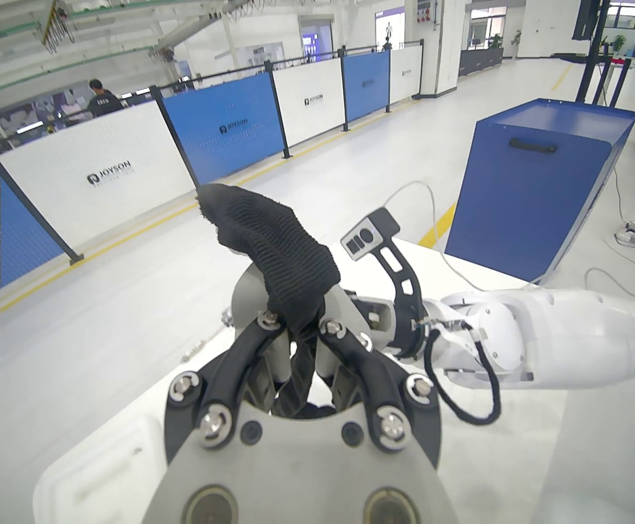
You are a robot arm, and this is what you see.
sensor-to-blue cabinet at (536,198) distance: 30 in
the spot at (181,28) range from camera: 151 in
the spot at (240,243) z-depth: 4 in
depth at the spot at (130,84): 157 in
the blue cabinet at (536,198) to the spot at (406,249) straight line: 21 in
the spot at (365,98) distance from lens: 159 in
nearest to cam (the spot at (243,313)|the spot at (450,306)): the spot at (243,313)
